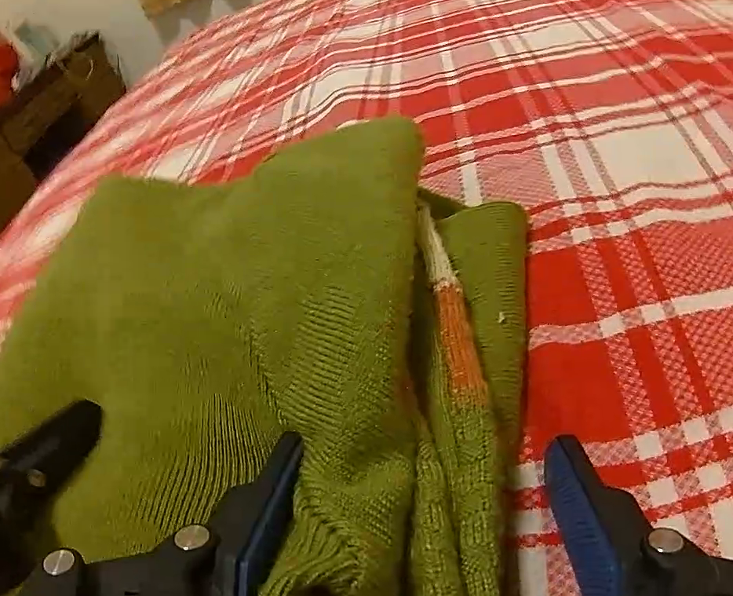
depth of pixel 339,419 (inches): 3.9
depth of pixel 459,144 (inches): 8.6
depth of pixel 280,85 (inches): 15.3
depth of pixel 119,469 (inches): 4.4
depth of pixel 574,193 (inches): 6.6
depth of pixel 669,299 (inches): 4.8
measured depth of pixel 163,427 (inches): 4.6
